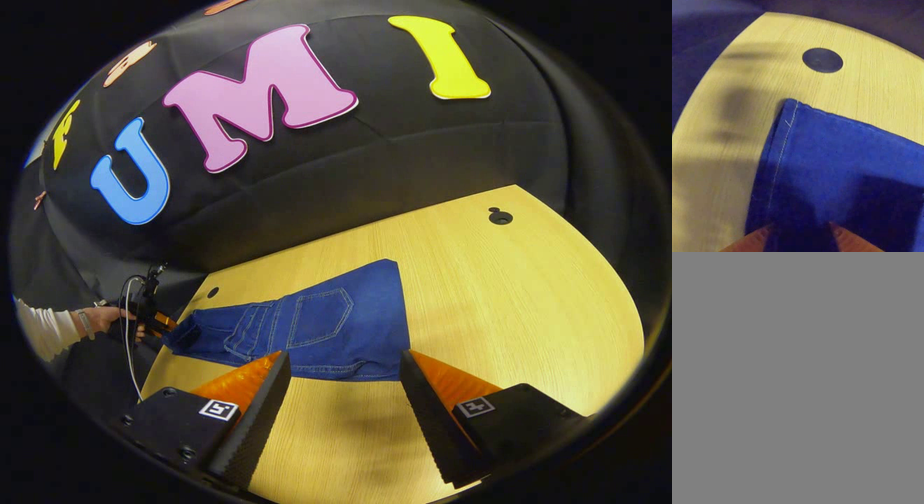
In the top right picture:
[request] From the round dark cap at 822,60, how far is the wooden table at 889,84?
[reply] 10.0 centimeters.
[request] Please tell me the depth of the round dark cap at 822,60 as seen from the camera.
[reply] 21.2 centimeters.
[request] what is distance of the point at 849,203 to the camera
[reply] 14.2 centimeters.
[request] So how far away from us is the jeans at 856,174 in this picture?
[reply] 15.5 centimeters.
[request] how far away is the wooden table at 889,84 from the camera in this shot
[reply] 20.9 centimeters.
[request] What's the straight distance from the jeans at 856,174 over to the point at 904,154?
[reply] 6.9 centimeters.
[request] Hey, which is nearer the camera, the point at 695,187 or the point at 696,107?
[reply] The point at 695,187.
[request] If you measured from the camera, would the point at 904,154 or the point at 912,121 be closer?
[reply] The point at 904,154.
